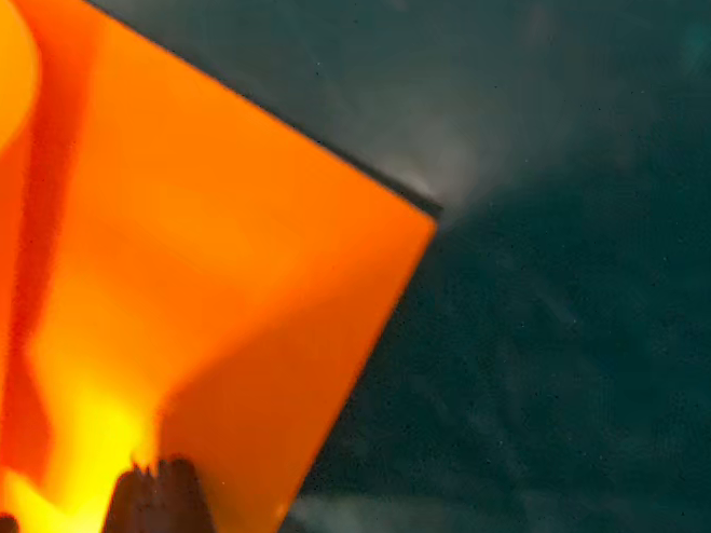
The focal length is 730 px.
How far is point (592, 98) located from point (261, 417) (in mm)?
48

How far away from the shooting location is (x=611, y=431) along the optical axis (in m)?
0.07

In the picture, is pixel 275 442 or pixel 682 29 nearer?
pixel 682 29

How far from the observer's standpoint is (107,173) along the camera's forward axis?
8.3cm

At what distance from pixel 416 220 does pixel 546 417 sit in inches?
0.76

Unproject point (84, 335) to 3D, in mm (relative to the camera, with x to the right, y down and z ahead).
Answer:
(-36, 9, 95)

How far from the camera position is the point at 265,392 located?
3.43 inches

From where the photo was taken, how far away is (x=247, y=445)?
0.09m

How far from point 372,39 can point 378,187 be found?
0.53 inches

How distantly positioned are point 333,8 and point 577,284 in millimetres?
30

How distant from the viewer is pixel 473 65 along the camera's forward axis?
0.07m

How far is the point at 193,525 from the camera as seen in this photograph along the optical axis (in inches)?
3.36

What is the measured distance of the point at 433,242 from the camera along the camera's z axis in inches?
2.88

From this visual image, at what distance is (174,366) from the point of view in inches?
3.57

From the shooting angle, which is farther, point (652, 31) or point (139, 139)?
point (139, 139)

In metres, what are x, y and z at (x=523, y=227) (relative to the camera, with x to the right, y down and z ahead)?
(0.013, -0.004, 0.069)

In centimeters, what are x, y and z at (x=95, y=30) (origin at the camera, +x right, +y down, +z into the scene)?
(-2.9, -2.5, 7.6)

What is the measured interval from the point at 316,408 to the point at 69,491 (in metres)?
0.05

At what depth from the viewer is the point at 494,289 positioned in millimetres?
73

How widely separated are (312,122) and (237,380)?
31mm
